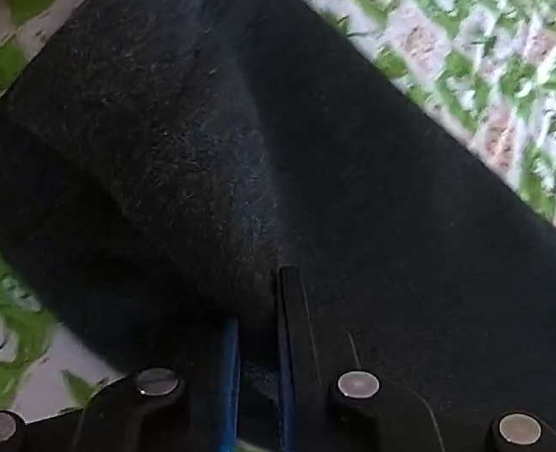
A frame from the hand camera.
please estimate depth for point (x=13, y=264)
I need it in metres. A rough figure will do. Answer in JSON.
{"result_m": 0.14}
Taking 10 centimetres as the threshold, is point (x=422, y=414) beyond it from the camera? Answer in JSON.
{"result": false}
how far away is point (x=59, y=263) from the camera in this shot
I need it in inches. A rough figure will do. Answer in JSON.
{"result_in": 5}
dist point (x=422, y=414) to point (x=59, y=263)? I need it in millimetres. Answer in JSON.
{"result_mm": 102}
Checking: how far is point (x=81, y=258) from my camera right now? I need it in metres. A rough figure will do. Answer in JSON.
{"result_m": 0.13}
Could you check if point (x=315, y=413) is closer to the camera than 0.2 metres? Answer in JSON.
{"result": true}
